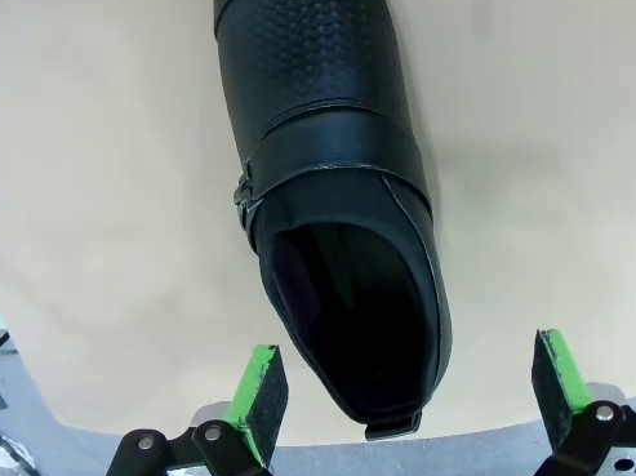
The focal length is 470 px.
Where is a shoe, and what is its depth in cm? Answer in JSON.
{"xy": [333, 196], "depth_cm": 15.3}
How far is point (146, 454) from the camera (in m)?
0.079
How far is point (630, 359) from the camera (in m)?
0.241
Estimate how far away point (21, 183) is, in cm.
28.9
